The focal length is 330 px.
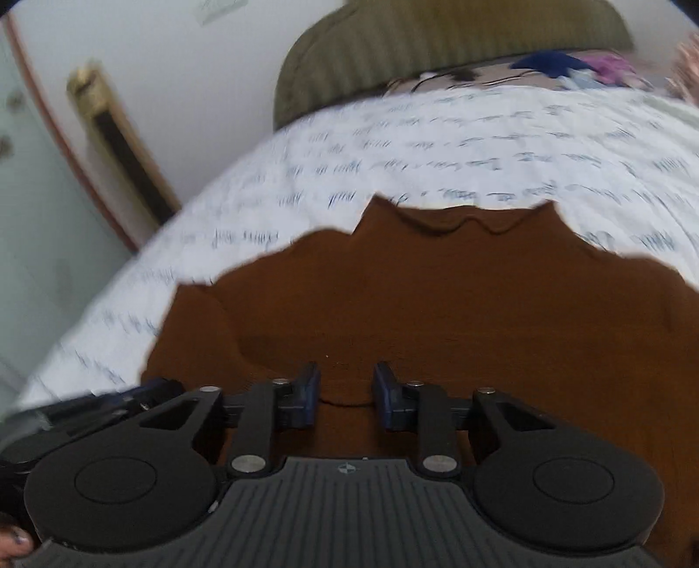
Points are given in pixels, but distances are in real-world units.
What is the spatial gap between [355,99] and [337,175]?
0.792 m

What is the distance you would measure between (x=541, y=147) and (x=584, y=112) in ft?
0.453

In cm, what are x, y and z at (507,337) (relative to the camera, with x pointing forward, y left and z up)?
(16.6, -9.0, -2.5)

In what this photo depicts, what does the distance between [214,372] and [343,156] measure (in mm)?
324

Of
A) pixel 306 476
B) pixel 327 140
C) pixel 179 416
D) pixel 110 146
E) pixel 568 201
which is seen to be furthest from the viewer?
pixel 110 146

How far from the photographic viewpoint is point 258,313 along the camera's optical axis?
25.0cm

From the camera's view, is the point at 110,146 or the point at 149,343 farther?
the point at 110,146

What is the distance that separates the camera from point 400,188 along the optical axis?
1.041 ft

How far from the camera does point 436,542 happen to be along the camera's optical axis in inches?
1.47

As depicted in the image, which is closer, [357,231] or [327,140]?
[357,231]

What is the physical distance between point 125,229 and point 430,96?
3.904ft

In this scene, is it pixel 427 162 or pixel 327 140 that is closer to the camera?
pixel 427 162

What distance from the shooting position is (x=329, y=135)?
484mm

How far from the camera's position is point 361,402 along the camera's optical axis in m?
0.151

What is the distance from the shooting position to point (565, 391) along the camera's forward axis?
0.424ft

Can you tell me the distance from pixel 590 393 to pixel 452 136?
0.356 m

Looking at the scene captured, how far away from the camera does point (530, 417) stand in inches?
2.81

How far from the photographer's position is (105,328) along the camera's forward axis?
1.064 feet

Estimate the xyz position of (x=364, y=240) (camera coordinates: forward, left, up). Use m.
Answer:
(0.260, -0.015, 0.041)

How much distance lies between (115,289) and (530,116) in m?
0.645

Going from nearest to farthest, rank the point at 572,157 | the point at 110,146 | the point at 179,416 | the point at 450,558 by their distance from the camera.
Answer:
the point at 450,558
the point at 179,416
the point at 572,157
the point at 110,146

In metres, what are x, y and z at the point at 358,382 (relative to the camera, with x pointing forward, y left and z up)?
(0.161, -0.006, -0.046)

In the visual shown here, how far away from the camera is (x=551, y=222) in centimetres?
20.4
